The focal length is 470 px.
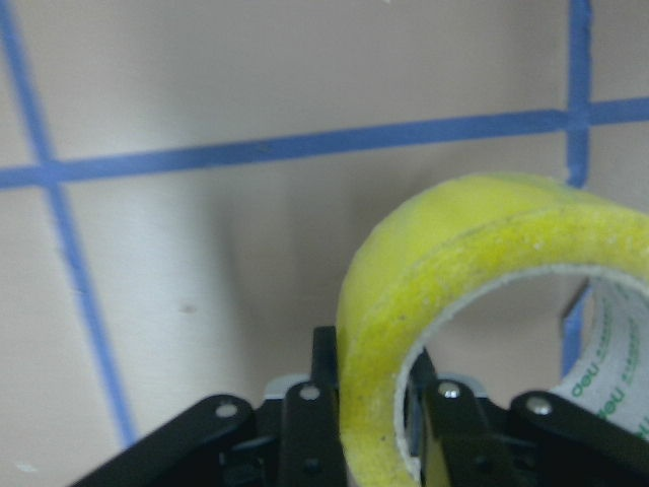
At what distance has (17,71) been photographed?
0.601ft

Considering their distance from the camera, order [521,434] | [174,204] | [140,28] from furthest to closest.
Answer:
[174,204] → [140,28] → [521,434]

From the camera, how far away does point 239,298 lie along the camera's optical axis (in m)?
0.212

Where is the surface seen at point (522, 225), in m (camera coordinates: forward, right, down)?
(0.110, 0.044, -0.004)

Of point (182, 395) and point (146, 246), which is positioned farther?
point (182, 395)

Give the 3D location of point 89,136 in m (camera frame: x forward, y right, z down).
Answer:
(0.191, -0.098, -0.043)

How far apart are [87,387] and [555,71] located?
248 millimetres

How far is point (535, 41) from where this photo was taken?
0.589 feet

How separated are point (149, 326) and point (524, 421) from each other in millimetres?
169

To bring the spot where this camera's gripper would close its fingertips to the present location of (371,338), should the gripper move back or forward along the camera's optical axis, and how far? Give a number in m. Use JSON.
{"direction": "back", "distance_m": 0.041}

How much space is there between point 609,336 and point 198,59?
0.183m

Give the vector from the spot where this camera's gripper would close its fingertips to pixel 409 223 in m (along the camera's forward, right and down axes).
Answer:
(-0.021, 0.011, -0.044)

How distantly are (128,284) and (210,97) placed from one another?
9.1 centimetres

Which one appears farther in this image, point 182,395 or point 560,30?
point 182,395

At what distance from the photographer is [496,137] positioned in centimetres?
19.0

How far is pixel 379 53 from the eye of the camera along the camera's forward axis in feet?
0.593

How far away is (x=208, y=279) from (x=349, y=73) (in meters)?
0.106

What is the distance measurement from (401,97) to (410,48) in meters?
0.018

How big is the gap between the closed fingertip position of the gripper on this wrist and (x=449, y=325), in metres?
0.069

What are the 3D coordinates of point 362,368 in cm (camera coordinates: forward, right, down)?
(12.0, 0.8, 3.2)

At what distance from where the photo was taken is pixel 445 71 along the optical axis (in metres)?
0.183

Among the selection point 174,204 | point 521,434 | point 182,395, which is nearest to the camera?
point 521,434

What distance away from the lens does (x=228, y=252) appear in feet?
0.675

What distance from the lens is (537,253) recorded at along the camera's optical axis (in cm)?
11.2

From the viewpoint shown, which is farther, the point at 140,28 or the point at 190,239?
the point at 190,239

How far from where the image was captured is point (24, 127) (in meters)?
0.190

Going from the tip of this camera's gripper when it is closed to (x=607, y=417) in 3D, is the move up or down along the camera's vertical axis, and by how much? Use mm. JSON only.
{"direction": "down", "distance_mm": 21}
